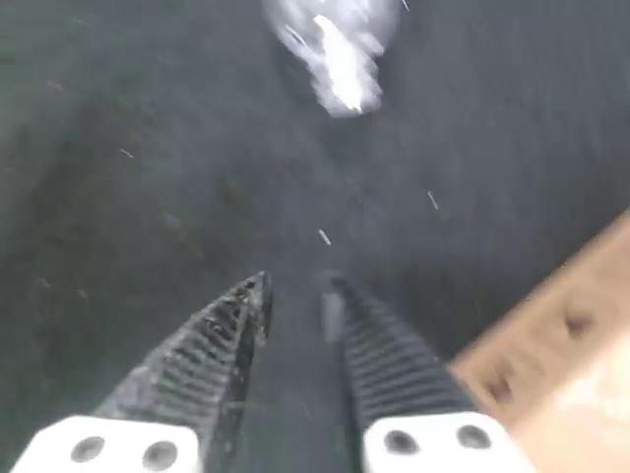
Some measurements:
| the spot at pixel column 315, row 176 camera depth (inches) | 6.7 |
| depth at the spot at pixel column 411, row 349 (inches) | 4.0 |
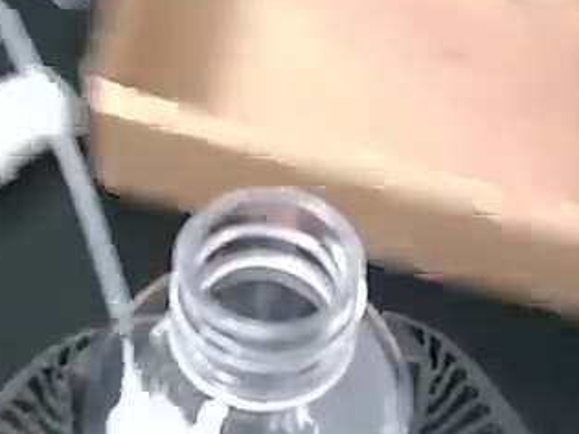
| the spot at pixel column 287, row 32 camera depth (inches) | 9.9 |
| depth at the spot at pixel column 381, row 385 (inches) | 4.1 |
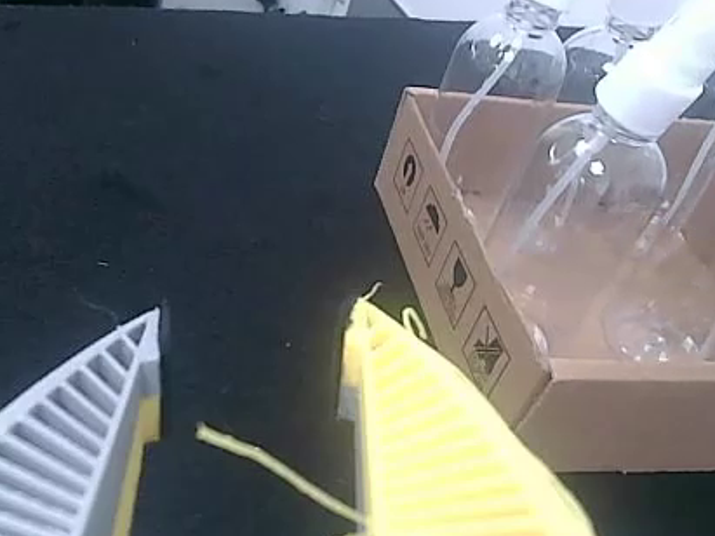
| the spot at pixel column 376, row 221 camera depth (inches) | 14.5 |
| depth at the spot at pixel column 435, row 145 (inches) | 12.9 |
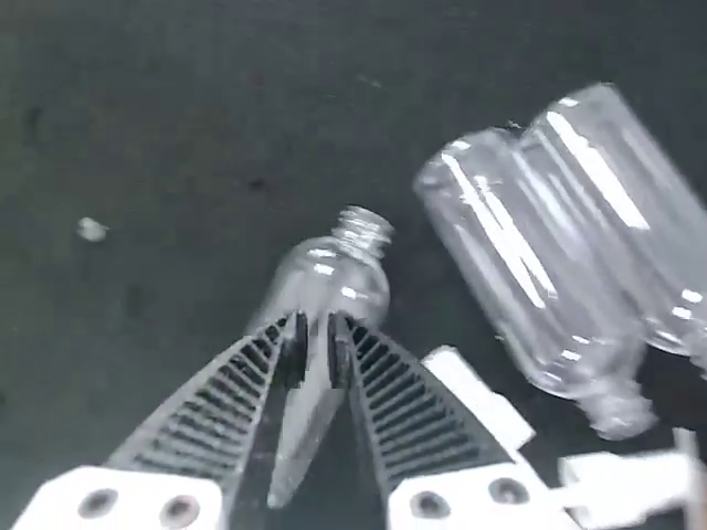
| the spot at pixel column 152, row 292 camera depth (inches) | 9.0 |
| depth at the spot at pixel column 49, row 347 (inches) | 9.0 |
